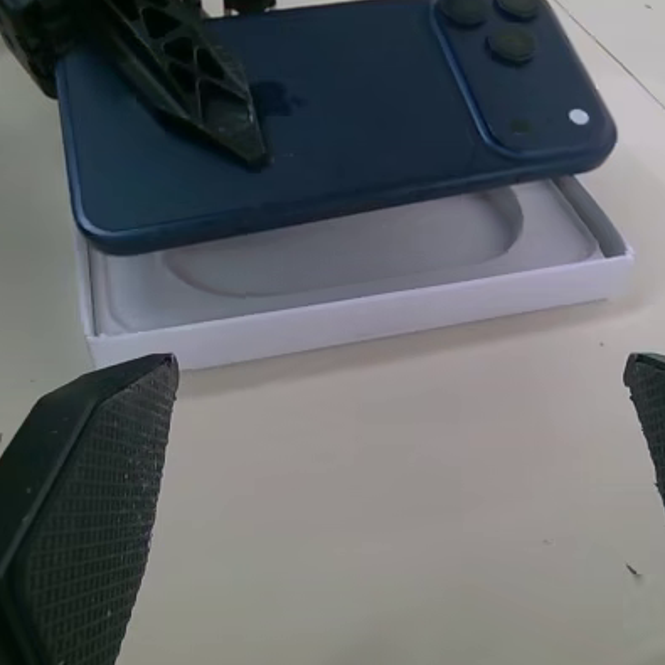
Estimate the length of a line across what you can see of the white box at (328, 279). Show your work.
Physical size ≈ 18.0 cm
Endpoints: (81, 310), (625, 243)
Size in pixels = √((625 − 81)² + (310 − 243)²) = 548 px
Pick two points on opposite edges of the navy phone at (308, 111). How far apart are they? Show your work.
Physical size ≈ 15.2 cm
Endpoints: (68, 156), (580, 62)
Size in pixels = √((580 − 68)² + (156 − 62)²) = 521 px
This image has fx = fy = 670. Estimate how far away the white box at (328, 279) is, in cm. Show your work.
Distance from the camera = focal length × physical size ÷ size in pixels = 670 × 18.0 ÷ 548 = 22.0 cm
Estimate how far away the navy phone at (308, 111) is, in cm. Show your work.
Distance from the camera = focal length × physical size ÷ size in pixels = 670 × 15.2 ÷ 521 = 19.5 cm
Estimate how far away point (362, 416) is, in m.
0.201
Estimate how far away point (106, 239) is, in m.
0.162
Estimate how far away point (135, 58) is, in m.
0.174
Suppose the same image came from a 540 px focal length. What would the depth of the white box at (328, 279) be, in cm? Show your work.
Distance from the camera = focal length × physical size ÷ size in pixels = 540 × 18.0 ÷ 548 = 17.7 cm
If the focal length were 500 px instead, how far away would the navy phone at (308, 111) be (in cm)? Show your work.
Distance from the camera = focal length × physical size ÷ size in pixels = 500 × 15.2 ÷ 521 = 14.6 cm
